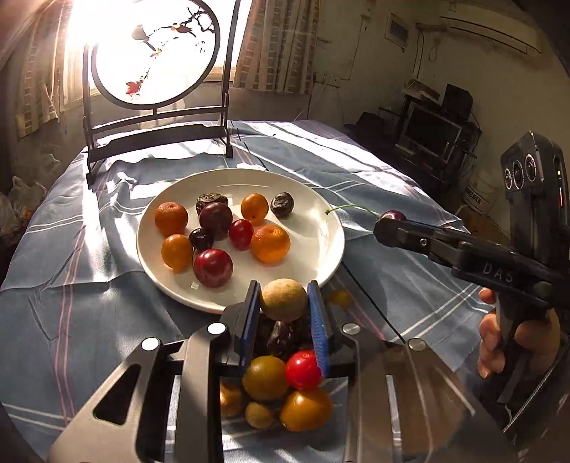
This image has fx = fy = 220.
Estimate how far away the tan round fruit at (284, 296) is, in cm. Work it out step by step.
Physical span ≈ 2.4 cm
Opposite edges: (284, 278), (284, 322)
Apparent span = 322 - 278 = 44 px
Distance = focal length · physical span / apparent span = 220 · 2.4 / 44 = 12.0 cm
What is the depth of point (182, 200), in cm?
29.4
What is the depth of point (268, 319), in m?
0.179
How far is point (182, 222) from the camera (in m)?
0.250
